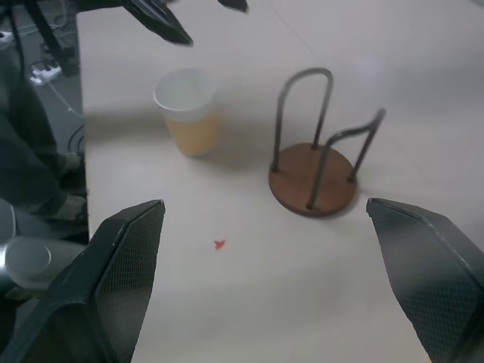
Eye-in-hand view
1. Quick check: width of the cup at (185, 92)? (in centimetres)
6.3 centimetres.
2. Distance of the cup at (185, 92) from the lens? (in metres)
0.358 metres.
